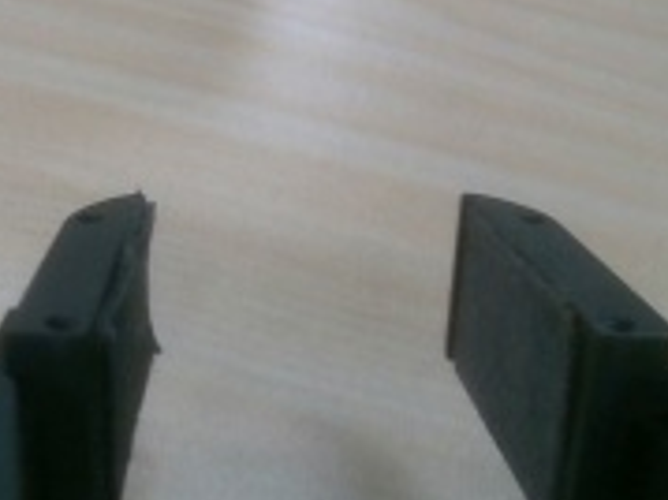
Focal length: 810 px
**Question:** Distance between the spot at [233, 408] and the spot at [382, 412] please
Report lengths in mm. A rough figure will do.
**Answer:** 23 mm

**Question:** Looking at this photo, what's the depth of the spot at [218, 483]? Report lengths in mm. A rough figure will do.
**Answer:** 115 mm

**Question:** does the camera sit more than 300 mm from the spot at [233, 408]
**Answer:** no

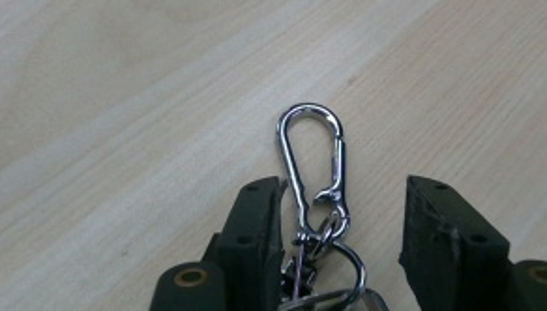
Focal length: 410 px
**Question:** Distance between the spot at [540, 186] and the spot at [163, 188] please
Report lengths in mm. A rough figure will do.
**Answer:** 126 mm

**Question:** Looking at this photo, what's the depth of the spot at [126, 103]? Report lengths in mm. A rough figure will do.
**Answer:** 134 mm

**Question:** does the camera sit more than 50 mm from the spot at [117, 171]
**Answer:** yes

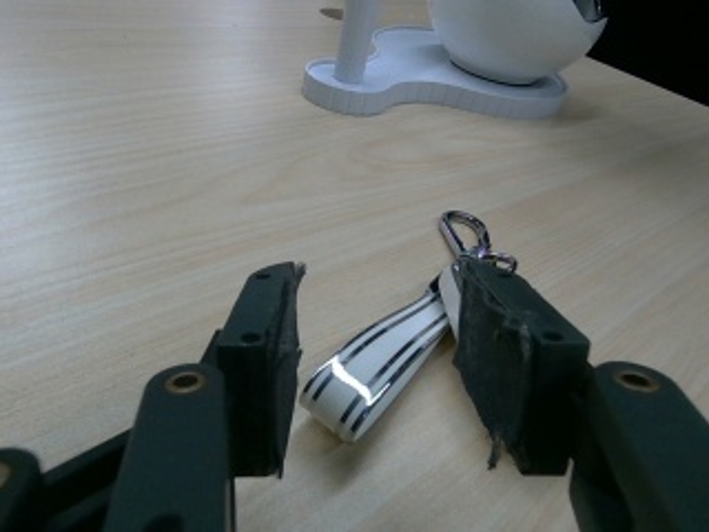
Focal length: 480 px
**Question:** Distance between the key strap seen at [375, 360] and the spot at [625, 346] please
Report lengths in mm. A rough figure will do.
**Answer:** 116 mm

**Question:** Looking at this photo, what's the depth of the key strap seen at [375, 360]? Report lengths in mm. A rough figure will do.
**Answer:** 134 mm

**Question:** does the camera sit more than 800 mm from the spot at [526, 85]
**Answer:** no

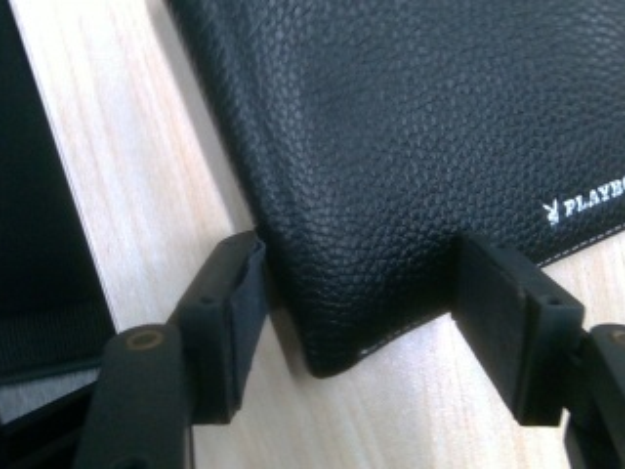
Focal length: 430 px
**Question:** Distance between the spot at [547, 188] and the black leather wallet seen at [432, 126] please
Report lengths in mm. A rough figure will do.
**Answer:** 38 mm

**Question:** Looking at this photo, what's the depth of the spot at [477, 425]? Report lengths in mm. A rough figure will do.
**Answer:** 124 mm

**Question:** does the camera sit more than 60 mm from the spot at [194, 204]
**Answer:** yes

